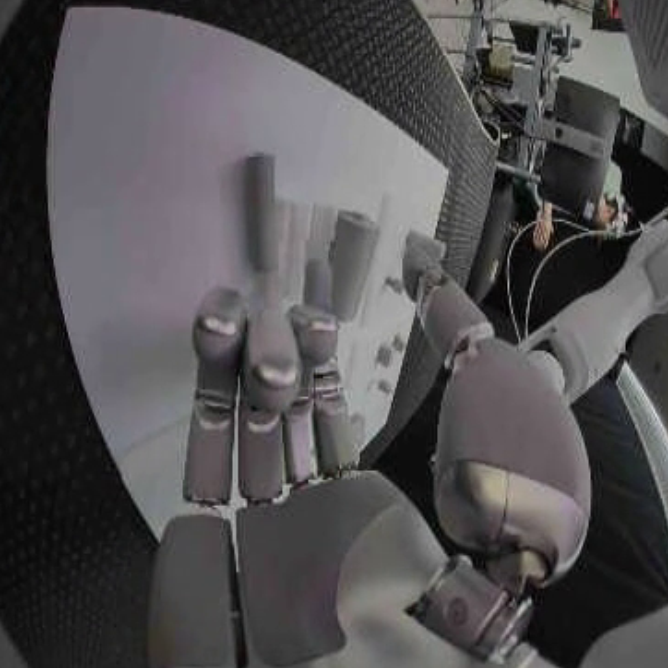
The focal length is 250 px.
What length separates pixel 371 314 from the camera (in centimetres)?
26.7

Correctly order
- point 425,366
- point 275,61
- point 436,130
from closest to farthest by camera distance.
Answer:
point 275,61
point 436,130
point 425,366

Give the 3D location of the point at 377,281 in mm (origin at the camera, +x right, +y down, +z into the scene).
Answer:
(44, -43, 248)

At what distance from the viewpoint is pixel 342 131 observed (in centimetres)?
15.1

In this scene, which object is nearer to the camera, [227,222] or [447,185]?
[227,222]

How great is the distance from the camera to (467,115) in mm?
296

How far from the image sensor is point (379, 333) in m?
0.30

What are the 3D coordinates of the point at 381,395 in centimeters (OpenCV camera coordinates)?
(7.6, 8.1, 39.3)

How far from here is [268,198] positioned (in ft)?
0.42

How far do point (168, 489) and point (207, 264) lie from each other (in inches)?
5.03

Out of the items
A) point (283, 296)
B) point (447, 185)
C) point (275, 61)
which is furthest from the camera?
point (447, 185)

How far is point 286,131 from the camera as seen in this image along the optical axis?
4.90 inches

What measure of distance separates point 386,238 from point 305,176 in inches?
4.39

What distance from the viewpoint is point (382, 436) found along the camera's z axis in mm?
506

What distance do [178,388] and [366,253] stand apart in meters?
0.14

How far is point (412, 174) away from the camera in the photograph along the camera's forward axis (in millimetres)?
234

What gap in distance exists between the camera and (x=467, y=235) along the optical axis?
0.49m

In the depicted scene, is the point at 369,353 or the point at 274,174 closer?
the point at 274,174

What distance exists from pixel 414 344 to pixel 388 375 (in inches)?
3.87

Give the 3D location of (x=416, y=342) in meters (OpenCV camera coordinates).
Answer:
(0.155, 0.013, 0.451)

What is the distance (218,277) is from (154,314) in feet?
0.12

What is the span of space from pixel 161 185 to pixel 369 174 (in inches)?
6.01

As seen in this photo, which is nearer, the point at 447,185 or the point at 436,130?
the point at 436,130
